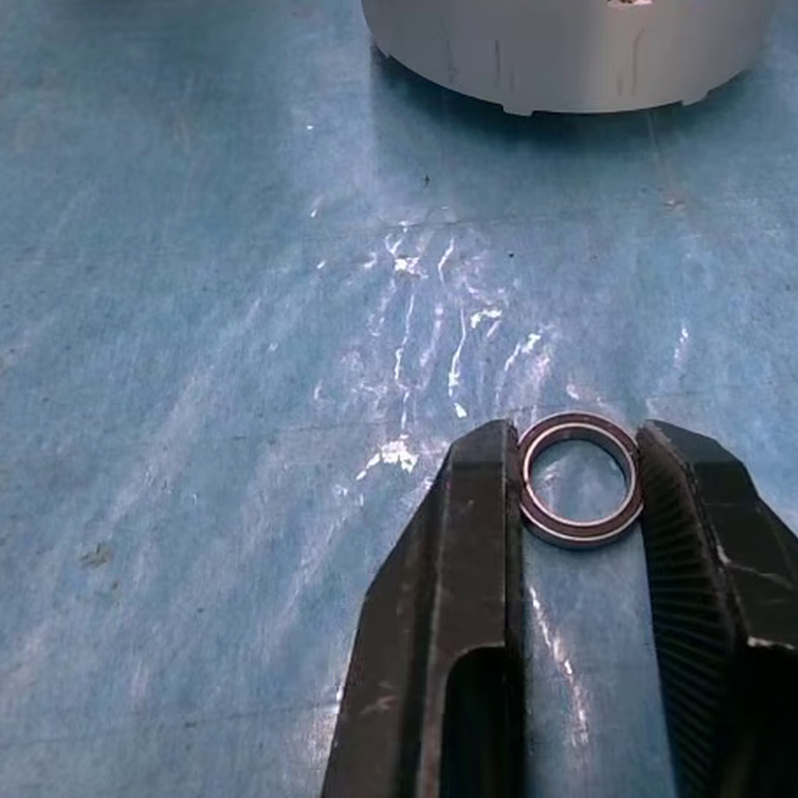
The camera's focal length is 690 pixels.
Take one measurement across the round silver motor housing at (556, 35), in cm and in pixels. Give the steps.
True size ≈ 8.4 cm
Endpoints: (372, 35), (763, 35)
Size in the image = 763 - 372 = 391 px
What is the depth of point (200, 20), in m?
0.176
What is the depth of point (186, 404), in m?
0.115
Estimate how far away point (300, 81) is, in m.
0.162
